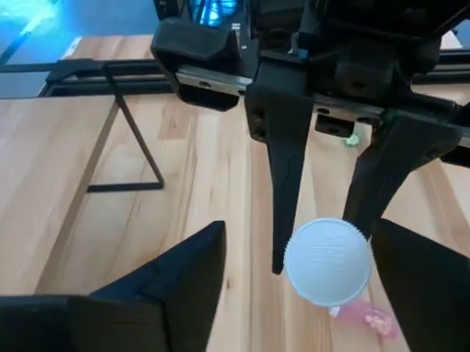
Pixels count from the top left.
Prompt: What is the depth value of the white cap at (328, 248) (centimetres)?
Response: Roughly 9.6 centimetres.

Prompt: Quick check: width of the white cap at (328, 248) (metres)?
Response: About 0.026 metres.

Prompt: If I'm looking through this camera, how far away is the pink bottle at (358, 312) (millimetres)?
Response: The depth is 315 millimetres.

